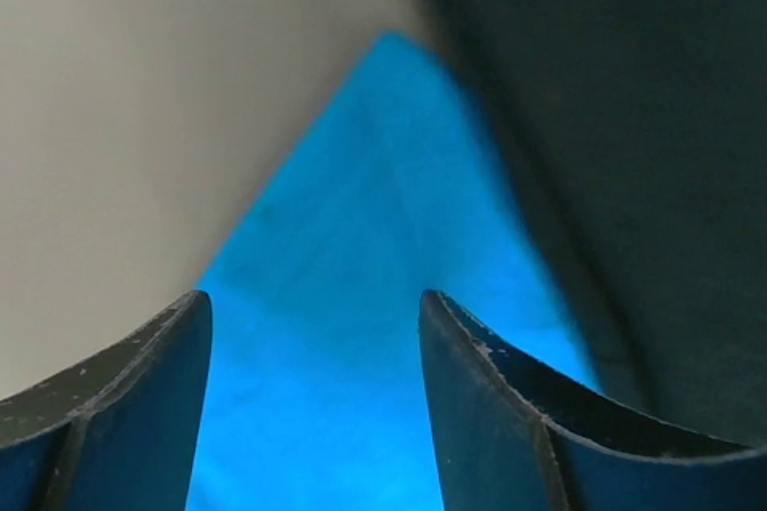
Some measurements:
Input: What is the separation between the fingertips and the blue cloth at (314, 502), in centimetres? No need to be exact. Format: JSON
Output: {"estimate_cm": 6}
